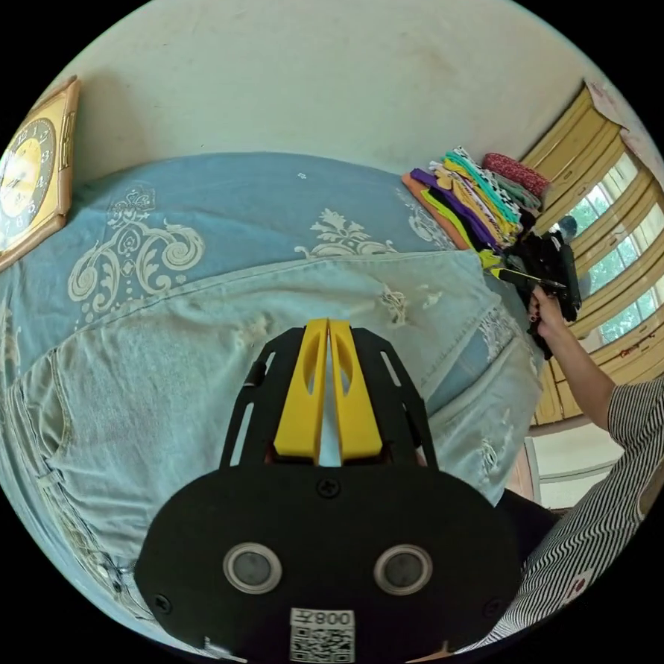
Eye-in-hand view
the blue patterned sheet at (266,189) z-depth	33 cm
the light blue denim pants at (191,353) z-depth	19 cm
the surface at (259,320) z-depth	24 cm
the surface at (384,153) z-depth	54 cm
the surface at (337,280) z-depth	31 cm
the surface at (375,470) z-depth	5 cm
